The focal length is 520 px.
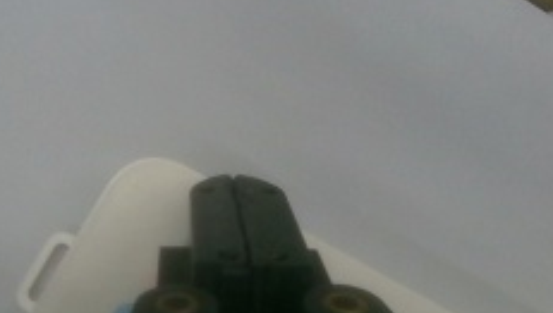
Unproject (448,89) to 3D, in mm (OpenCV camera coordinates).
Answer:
(51, -20, 172)

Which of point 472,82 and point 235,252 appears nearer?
point 235,252

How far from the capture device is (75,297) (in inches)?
3.96

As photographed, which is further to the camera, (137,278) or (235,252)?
(137,278)

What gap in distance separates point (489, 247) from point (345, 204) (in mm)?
44

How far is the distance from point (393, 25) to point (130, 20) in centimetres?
8.1

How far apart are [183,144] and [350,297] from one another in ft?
0.269

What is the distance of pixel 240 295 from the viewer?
0.079m

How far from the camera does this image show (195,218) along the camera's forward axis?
0.347ft

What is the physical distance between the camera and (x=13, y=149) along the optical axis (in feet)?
0.434

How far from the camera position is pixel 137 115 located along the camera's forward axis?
0.472ft

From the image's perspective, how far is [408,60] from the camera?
17.1 centimetres

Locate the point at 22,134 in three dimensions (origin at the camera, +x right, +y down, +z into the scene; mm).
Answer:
(-69, -6, 134)

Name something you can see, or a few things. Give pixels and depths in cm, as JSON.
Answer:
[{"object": "white box", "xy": [80, 268], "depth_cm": 10.2}]

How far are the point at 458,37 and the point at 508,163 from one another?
42 millimetres

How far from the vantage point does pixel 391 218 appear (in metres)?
0.156

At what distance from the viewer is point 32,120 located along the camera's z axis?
13.5 centimetres

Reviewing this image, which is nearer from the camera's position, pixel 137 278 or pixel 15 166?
pixel 137 278
